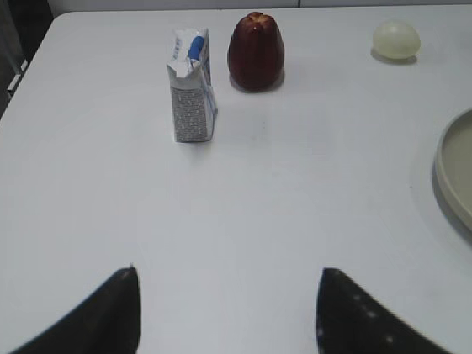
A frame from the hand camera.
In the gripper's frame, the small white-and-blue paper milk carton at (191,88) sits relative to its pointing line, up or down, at 25 millimeters up.
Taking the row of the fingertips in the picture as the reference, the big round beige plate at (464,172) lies above it.
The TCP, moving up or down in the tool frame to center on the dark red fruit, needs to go 55 millimeters up.
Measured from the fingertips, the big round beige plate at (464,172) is 371 millimeters away.
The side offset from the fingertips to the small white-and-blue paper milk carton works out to 32 millimeters left.
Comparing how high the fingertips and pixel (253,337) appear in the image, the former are higher.
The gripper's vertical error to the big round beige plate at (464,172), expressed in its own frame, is 53 millimeters down.
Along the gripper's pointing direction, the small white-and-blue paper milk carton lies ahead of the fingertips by 304 millimeters.
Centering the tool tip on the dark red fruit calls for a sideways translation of 36 millimeters right.
